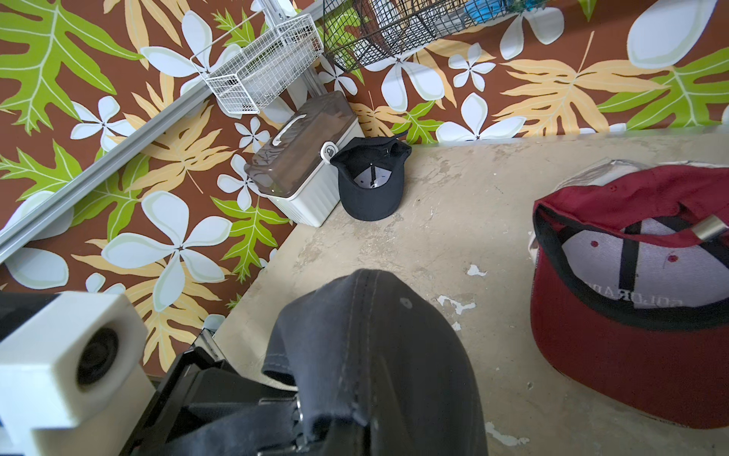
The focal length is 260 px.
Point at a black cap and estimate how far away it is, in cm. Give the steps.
Pixel: (368, 205)
Endpoints: (370, 138), (372, 221)
Span in pixels = sqrt((372 - 370)^2 + (221 - 138)^2) = 83 px
Physical span ≈ 21.1 cm
Depth = focal length * physical span / span in pixels = 260 * 21.1 / 83 = 66.1 cm
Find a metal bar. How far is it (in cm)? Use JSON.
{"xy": [183, 106], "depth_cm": 58.6}
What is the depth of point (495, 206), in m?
0.505
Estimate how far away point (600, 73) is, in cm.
45.3
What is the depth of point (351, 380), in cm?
7.3
